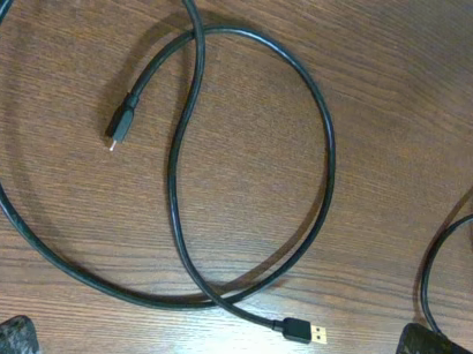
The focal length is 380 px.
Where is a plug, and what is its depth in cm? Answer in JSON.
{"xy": [122, 119], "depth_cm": 21.8}
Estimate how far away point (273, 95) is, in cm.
25.5
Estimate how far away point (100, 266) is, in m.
0.235
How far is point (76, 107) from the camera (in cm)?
21.3
